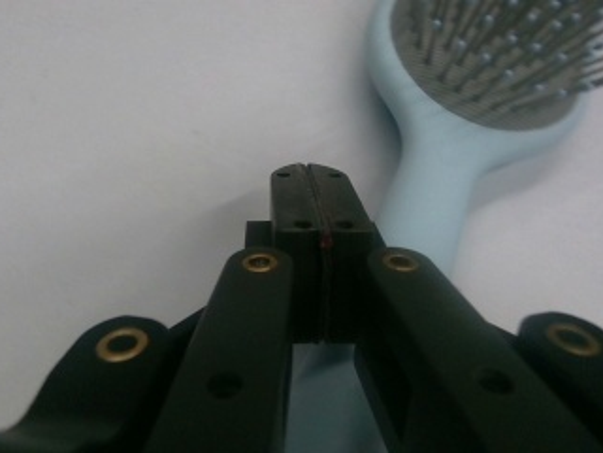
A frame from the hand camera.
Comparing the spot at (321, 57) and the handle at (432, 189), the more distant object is the spot at (321, 57).
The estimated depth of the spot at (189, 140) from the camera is 12.8 centimeters.
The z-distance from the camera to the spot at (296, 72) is 14.2 centimeters.
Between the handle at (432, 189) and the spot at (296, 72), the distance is 6.8 centimeters.
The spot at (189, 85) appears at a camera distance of 13.7 centimeters.
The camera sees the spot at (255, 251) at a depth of 8.1 centimeters.
